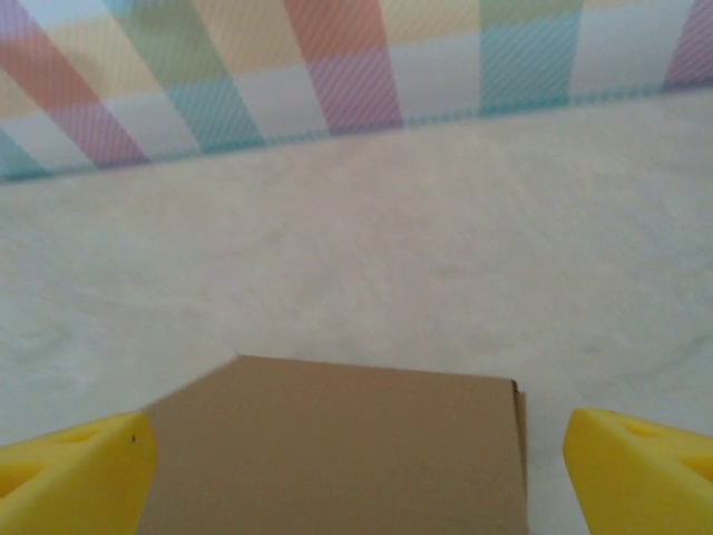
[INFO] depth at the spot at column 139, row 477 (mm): 90
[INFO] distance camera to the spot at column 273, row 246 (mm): 432
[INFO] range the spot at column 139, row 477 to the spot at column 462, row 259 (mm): 318
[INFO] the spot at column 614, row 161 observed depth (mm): 387
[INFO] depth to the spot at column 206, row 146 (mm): 564
